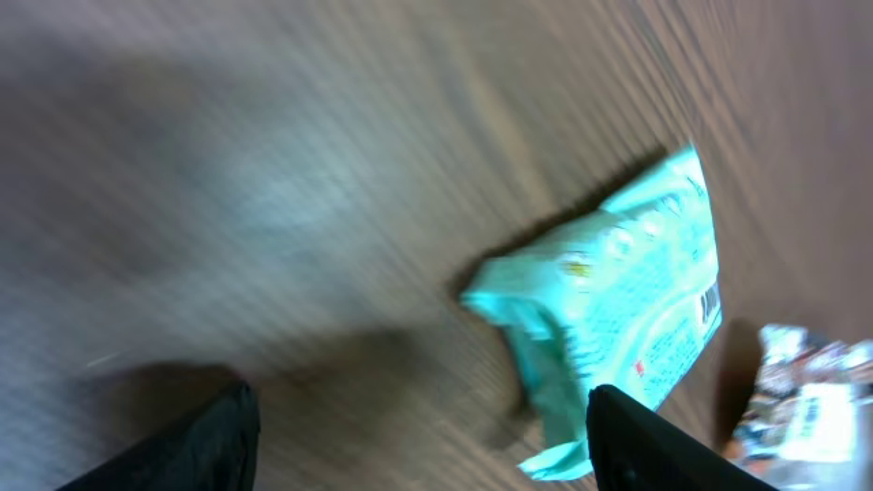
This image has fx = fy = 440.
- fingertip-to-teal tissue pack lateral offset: Right 5 centimeters.
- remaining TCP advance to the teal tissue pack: 4 centimeters.
